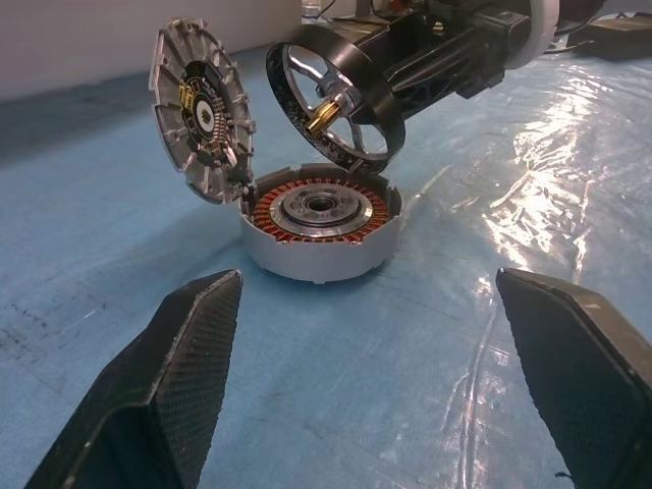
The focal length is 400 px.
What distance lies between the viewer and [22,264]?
23.3cm

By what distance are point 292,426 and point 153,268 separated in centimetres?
12.9

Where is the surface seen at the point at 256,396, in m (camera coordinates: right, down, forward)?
(-0.029, 0.059, 0.160)

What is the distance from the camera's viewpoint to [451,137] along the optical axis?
1.251 ft

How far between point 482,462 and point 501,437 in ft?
0.04

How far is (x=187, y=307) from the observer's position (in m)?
0.08

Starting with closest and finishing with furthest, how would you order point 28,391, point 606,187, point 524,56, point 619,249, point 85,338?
point 28,391, point 85,338, point 524,56, point 619,249, point 606,187

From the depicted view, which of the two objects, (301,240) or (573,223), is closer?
(301,240)

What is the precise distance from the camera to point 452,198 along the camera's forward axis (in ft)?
0.94

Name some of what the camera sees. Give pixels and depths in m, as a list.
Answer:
- spoked rotor (332, 103): 0.206 m
- motor housing (317, 231): 0.211 m
- blue worktop (408, 408): 0.155 m
- lid (201, 113): 0.205 m

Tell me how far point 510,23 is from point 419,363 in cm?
16.2

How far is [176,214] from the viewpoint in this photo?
274mm

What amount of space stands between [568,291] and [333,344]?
0.12 metres

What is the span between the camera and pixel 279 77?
21.8 centimetres

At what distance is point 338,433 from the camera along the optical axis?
14.7 cm

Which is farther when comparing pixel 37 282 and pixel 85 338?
pixel 37 282

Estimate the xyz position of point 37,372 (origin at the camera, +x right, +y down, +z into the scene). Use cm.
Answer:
(-12.7, 5.4, 17.2)

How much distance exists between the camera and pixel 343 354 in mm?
175
